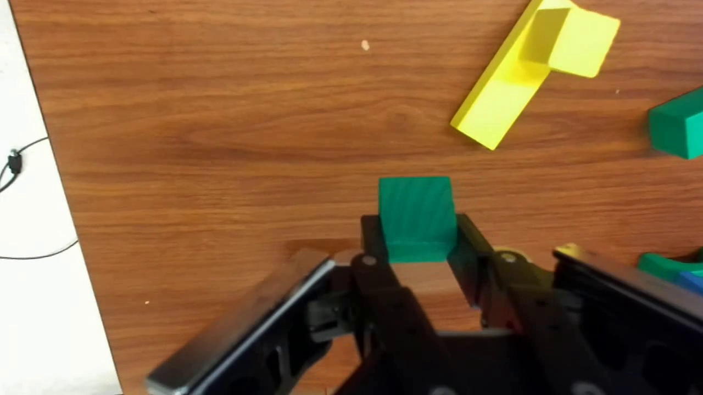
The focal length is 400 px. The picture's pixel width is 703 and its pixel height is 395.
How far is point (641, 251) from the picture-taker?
0.306 metres

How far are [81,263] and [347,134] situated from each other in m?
1.259

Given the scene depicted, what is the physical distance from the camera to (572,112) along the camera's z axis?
0.265 metres

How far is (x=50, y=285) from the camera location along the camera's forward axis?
1230 mm

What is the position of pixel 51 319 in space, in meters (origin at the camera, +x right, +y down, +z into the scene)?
(-0.954, 0.381, 1.280)

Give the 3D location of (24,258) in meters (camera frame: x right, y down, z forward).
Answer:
(-0.963, 0.175, 1.187)

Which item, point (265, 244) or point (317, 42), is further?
point (265, 244)

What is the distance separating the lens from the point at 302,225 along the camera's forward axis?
0.286 m

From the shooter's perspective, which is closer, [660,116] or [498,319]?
[498,319]

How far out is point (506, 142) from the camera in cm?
26.8

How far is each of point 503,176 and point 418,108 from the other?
3.05 inches

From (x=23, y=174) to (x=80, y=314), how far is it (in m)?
0.477

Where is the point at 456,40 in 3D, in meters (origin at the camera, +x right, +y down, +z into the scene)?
(0.063, -0.097, 0.246)

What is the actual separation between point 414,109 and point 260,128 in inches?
3.94

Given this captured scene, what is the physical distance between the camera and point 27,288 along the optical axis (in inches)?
48.39

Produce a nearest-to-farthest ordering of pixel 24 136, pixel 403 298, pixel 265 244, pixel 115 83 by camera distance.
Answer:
pixel 403 298, pixel 115 83, pixel 265 244, pixel 24 136

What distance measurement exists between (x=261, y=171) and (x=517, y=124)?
0.171m

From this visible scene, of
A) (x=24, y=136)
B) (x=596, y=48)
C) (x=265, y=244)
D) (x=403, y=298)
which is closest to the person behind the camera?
(x=403, y=298)

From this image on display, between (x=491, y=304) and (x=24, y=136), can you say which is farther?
(x=24, y=136)

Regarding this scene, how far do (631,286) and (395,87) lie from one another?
7.11 inches

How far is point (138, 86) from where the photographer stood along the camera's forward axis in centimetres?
24.2

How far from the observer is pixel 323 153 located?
26.8 centimetres

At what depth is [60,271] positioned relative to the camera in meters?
1.213
